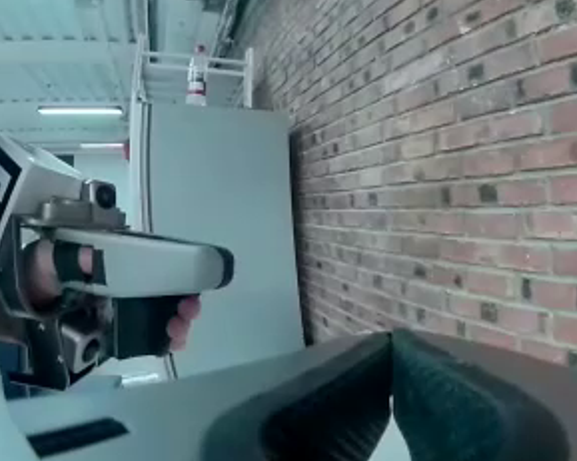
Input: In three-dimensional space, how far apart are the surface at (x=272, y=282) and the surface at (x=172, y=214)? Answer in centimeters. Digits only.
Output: 42.8
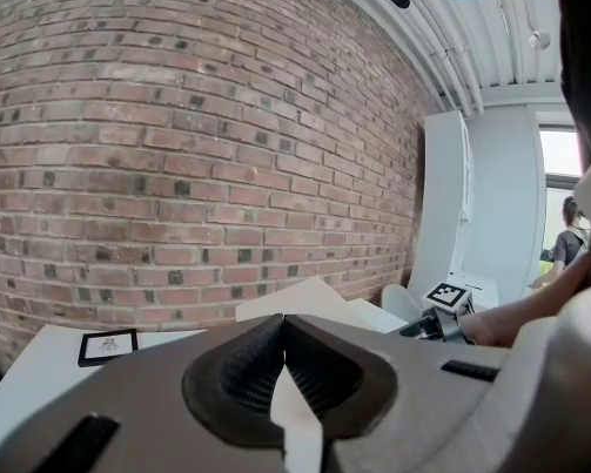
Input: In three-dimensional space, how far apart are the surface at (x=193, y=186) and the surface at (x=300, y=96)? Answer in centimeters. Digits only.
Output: 46.2
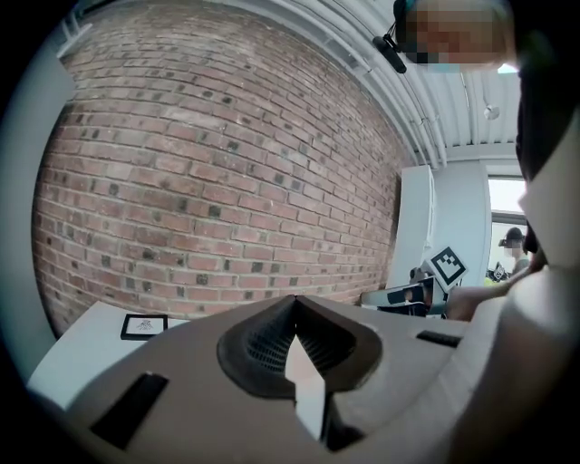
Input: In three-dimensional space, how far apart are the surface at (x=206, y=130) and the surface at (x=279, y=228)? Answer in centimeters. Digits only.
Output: 45.1
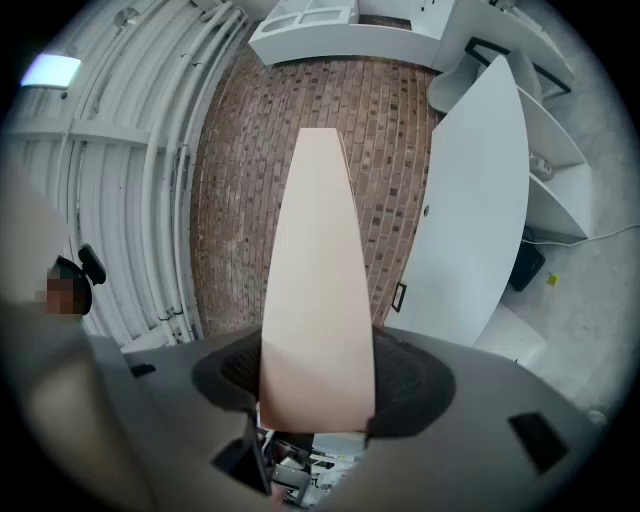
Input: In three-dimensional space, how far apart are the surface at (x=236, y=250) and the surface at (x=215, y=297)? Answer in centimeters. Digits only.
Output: 61.1
